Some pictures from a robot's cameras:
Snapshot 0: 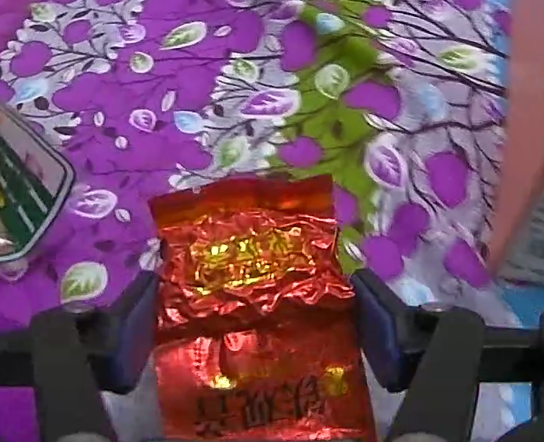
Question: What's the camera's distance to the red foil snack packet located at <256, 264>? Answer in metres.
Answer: 0.141 m

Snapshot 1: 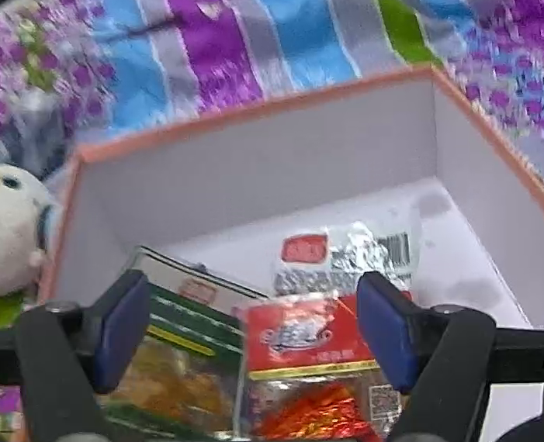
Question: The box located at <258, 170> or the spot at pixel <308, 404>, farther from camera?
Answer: the box located at <258, 170>

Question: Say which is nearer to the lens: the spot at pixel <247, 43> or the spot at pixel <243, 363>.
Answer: the spot at pixel <243, 363>

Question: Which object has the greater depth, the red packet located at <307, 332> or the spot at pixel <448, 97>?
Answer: the spot at pixel <448, 97>

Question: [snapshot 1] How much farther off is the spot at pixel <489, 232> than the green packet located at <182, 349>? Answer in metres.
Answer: 0.066 m

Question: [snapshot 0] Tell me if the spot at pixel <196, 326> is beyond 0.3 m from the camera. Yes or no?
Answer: no

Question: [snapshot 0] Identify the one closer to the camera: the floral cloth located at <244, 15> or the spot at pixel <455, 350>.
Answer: the spot at pixel <455, 350>

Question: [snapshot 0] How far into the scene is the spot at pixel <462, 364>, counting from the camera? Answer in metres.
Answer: 0.079 m

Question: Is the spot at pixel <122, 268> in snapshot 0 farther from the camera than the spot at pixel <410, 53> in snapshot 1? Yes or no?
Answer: no

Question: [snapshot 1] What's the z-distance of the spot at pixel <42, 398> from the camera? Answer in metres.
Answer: 0.069 m

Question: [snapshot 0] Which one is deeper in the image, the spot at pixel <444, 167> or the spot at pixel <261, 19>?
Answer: the spot at pixel <261, 19>

